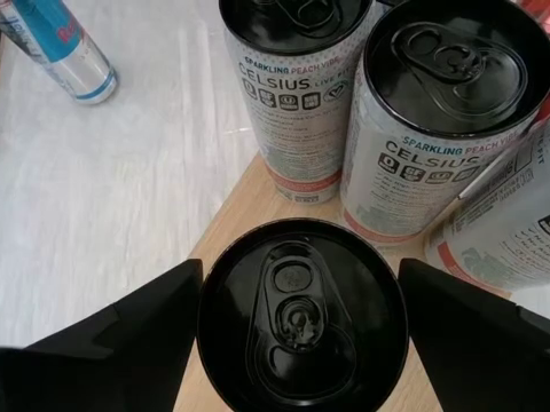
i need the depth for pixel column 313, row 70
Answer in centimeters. 12.8 cm.
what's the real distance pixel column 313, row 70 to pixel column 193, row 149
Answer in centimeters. 22.9 cm.
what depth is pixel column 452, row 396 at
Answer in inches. 3.2 in.
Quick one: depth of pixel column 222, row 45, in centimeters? 37.3 cm.
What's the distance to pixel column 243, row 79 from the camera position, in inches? 5.8 in.
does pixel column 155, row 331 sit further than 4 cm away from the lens Yes.
